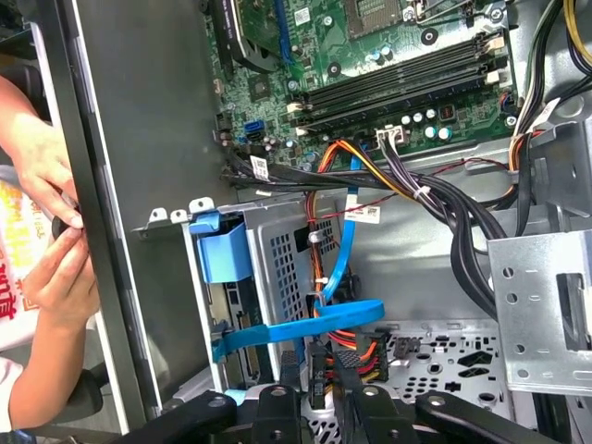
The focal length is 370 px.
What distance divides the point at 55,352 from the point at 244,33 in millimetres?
520

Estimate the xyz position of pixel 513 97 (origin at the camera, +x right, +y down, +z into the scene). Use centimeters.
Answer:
(14.9, -8.7, 24.6)

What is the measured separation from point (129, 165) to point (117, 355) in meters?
0.12

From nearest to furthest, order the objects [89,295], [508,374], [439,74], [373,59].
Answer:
[508,374] → [439,74] → [373,59] → [89,295]

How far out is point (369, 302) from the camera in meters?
0.19

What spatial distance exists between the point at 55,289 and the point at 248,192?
27.1cm

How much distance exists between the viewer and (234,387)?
0.21 m

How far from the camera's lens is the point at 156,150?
0.27 meters

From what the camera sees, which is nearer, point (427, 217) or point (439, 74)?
point (439, 74)

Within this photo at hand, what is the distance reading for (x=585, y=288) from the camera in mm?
127

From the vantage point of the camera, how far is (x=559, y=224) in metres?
0.18

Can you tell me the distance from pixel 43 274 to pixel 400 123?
424 mm

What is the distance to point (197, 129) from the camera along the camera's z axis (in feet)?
1.05

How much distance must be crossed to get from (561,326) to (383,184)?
137mm

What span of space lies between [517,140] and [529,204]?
2.40 inches

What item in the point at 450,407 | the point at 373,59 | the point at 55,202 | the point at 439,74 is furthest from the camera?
the point at 55,202

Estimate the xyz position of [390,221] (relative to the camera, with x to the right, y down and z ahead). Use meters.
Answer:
(0.083, -0.004, 0.315)

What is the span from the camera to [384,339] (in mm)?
189

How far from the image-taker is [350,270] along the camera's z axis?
31.3cm

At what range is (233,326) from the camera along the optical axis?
210 mm

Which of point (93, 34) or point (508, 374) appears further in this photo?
point (93, 34)

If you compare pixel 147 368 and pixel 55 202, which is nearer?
pixel 147 368

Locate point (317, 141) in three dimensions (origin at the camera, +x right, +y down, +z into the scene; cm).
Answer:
(2.0, -7.2, 31.3)
